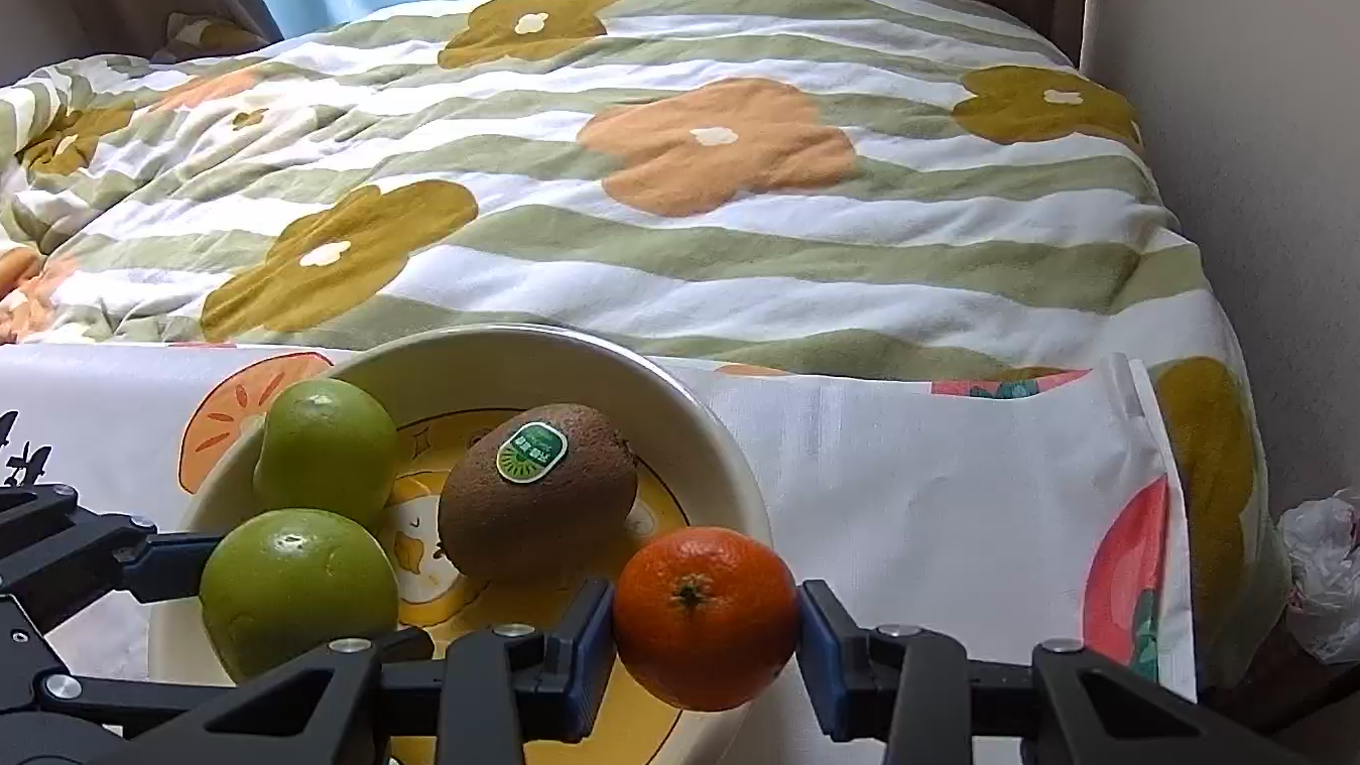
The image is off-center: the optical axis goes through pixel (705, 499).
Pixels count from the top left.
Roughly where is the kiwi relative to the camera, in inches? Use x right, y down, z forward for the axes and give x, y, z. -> [-1.7, 0.7, 8.2]
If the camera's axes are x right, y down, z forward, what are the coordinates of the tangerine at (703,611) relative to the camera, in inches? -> [0.0, 1.2, 4.8]
